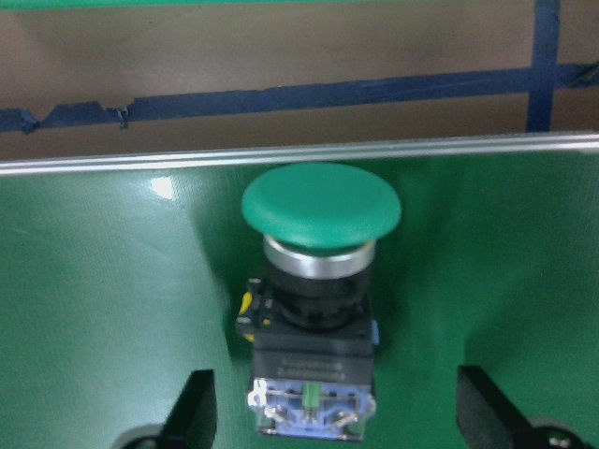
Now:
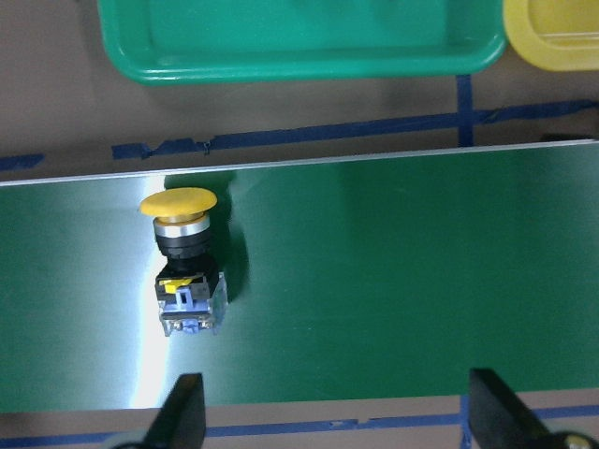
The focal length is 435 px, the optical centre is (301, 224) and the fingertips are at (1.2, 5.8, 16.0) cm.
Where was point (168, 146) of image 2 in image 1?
[61, 114]
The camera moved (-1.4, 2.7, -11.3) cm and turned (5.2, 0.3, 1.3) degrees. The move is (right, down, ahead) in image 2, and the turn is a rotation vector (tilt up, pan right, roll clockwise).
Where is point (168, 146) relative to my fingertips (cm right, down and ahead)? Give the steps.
Same point in image 1: (61, 114)
Lens distortion: small
Corrected for the turn = (61, 114) rotated by (-5.2, -0.3, -1.3) degrees = (60, 160)
Shift in x = 60 − 168 = -108 px
Pixels from centre = 60 − 301 = -241 px
Depth = (focal length × move right − pixels from centre × move ahead) ÷ shift = (435 × (-1.4) − (-241) × (-11.3)) ÷ (-108) = (-609 − 2723.3) ÷ (-108) = -3332.3 ÷ (-108) = 30.9 cm
Right of the camera = (x − centre x) × depth ÷ focal length = (168 − 301) × 30.9 ÷ 435 = -9.4 cm
Down from the camera = (y − centre y) × depth ÷ focal length = (146 − 224) × 30.9 ÷ 435 = -5.5 cm
Offset = (right, down, depth) − fingertips = (-9.4, -5.5, 30.9) − (1.2, 5.8, 16.0) = (-10.6, -11.3, 14.9) cm
Would closing now pinch that exact spot? no
